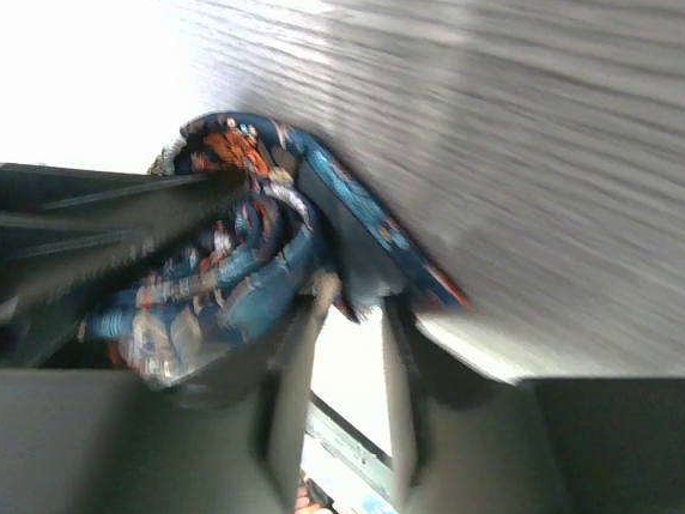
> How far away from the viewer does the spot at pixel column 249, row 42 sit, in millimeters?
That's 112 mm.
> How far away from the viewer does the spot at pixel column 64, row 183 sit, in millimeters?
That's 145 mm.
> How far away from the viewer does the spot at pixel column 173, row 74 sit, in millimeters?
That's 153 mm.
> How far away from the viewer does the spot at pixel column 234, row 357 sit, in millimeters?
That's 92 mm.
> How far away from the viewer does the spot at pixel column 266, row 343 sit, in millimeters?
That's 100 mm.
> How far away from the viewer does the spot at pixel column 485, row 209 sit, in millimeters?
That's 94 mm.
